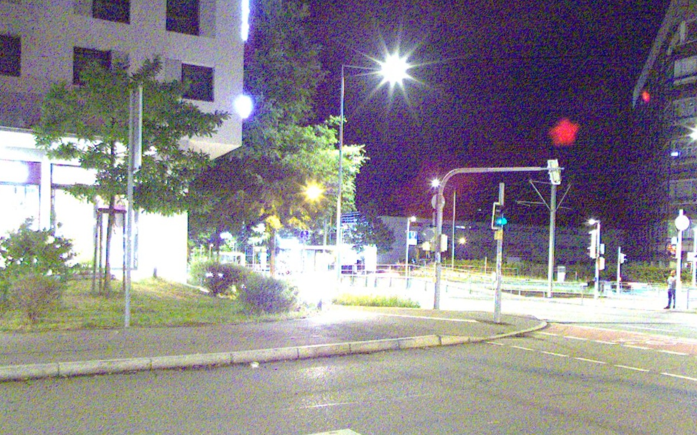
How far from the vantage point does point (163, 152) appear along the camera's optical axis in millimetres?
14621

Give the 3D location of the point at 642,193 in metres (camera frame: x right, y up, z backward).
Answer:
(34.74, 2.65, -72.94)

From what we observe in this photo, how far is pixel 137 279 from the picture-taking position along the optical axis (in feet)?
52.8

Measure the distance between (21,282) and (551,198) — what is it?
35880 mm

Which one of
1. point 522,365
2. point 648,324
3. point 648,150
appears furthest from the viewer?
point 648,150

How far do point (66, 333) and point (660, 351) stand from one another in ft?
31.7

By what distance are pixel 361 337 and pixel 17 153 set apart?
14.8 metres

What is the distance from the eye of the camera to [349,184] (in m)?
33.7

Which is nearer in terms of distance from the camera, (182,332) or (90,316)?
(182,332)

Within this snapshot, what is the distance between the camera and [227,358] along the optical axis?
25.5ft

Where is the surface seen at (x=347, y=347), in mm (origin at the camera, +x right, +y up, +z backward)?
(-23, -1969, -9183)

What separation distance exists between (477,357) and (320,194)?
23.4 m

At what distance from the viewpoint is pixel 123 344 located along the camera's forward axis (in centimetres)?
761

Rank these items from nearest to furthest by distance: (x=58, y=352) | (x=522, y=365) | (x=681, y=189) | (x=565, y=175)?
(x=58, y=352)
(x=522, y=365)
(x=565, y=175)
(x=681, y=189)

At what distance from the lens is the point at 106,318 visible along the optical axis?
935 cm

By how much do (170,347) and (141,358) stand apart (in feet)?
1.84

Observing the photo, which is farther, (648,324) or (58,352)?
(648,324)

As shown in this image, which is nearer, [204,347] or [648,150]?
[204,347]

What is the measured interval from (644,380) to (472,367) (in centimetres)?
208

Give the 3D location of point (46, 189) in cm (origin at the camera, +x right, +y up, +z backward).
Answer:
(-1006, 90, -1913)

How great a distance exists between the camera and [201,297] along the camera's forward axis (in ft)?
46.0

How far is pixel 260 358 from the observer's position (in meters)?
7.87

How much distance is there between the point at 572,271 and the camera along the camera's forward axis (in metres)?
65.7
